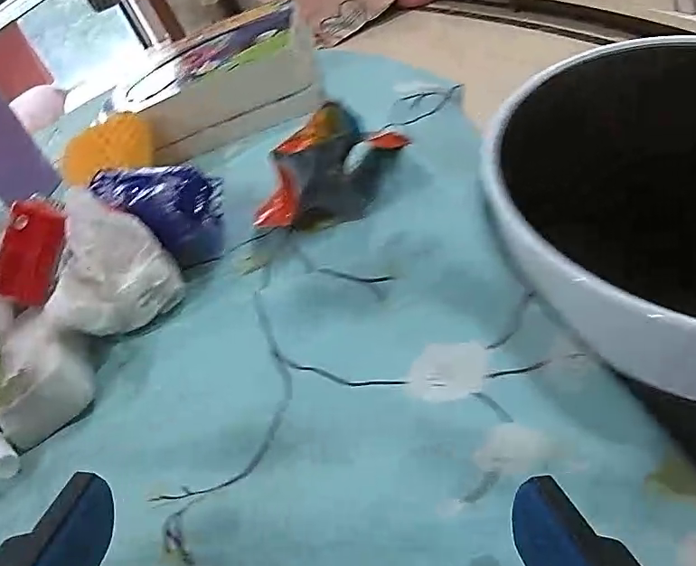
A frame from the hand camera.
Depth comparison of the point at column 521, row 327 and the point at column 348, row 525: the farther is the point at column 521, row 327.
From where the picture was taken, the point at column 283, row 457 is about 156 millimeters away.
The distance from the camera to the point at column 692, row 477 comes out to 112 millimeters.
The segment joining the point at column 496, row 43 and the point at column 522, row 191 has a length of 1390 millimeters.
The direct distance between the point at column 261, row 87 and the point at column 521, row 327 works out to 238 millimeters.
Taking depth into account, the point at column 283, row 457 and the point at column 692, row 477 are 114 millimeters apart.
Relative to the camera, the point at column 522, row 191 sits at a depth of 187 millimeters.
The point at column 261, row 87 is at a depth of 325 millimeters.
